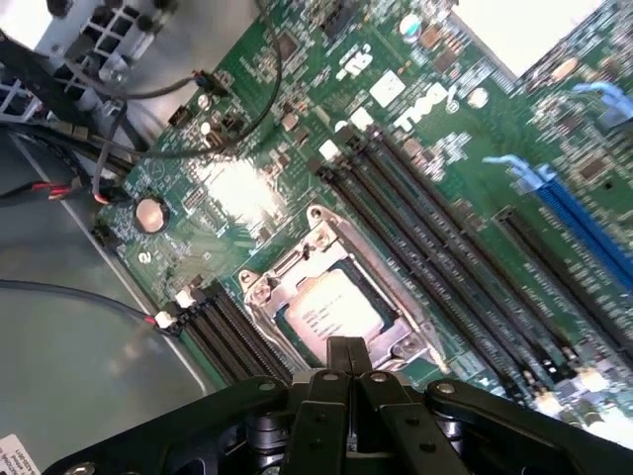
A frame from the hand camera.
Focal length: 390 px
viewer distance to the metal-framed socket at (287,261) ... 20.6 centimeters.
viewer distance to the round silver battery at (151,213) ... 23.0 centimeters.
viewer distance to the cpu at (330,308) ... 20.2 centimeters.
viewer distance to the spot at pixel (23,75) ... 19.8 centimeters.
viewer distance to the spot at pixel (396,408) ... 8.9 centimeters.
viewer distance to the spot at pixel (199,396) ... 22.8 centimeters.
